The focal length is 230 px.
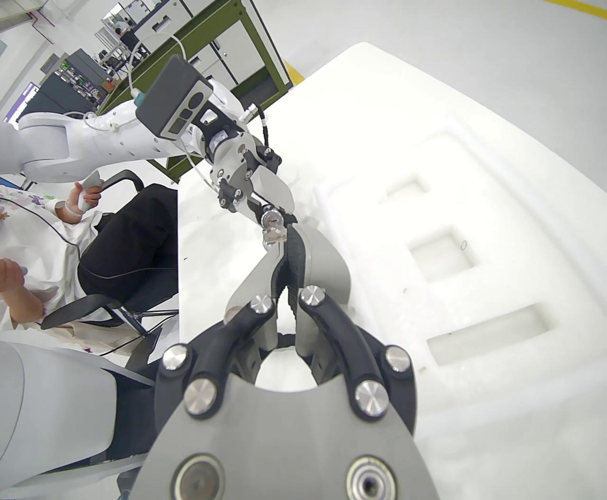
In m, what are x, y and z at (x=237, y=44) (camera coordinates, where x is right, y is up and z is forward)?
(-0.373, 1.248, 1.365)

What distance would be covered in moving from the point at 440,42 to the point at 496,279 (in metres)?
1.735

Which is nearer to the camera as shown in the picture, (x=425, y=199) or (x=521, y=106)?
(x=425, y=199)

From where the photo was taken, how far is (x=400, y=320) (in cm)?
21.8

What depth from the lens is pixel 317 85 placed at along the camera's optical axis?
0.503 m

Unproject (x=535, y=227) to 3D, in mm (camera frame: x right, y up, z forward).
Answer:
(232, 13, 199)

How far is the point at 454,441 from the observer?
0.186m

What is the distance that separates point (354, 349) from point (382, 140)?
0.366m

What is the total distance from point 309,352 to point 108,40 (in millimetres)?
5762

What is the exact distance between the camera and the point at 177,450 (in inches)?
1.91

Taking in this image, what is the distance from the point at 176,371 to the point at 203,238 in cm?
45.0

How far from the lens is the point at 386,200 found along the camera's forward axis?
0.288 metres

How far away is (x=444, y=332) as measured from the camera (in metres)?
0.200

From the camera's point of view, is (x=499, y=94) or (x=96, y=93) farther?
(x=96, y=93)

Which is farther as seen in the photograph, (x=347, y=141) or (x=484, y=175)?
(x=347, y=141)

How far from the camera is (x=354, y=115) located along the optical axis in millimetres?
406

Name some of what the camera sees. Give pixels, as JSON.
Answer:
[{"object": "key", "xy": [273, 233]}]

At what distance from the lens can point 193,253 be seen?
47.7cm
